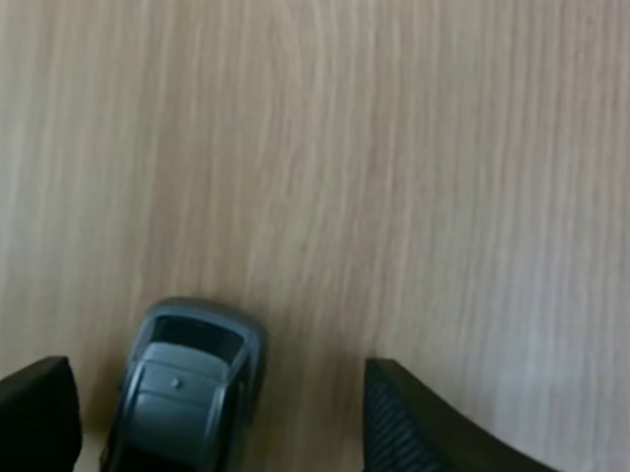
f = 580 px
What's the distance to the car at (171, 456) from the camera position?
Looks like 9.9cm.

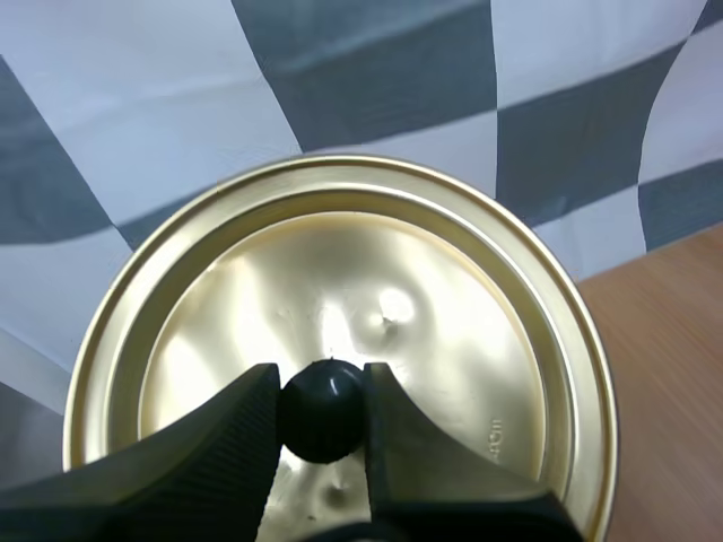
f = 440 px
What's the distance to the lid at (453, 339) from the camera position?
Looks like 15.1cm.

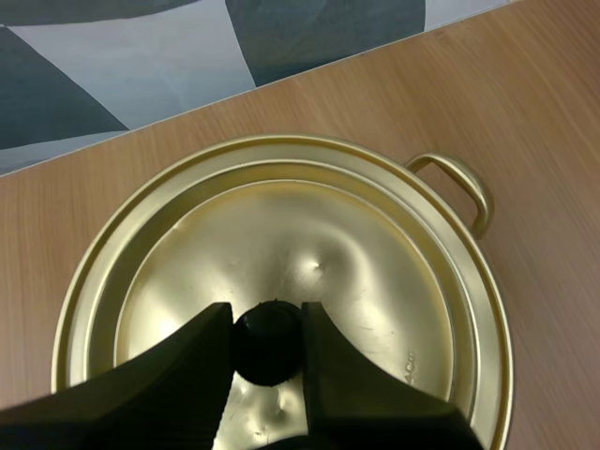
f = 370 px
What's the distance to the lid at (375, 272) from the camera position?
Looks like 15.2cm.

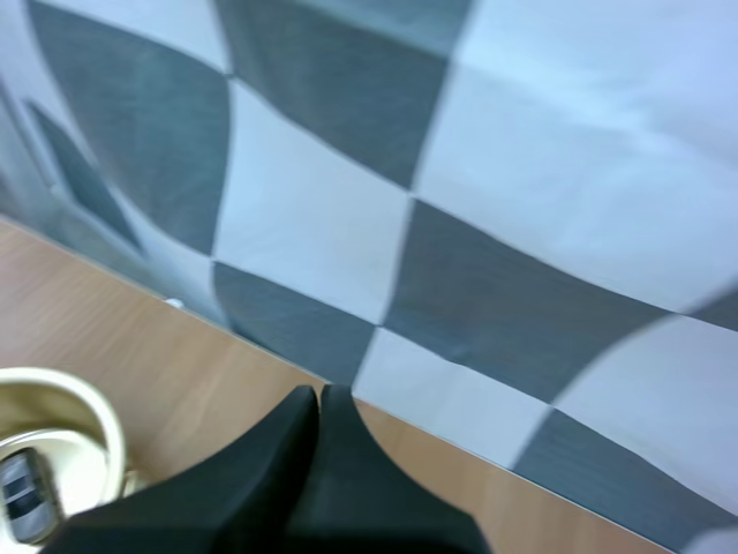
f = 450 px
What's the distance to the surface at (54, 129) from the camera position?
Looks like 42.3cm.

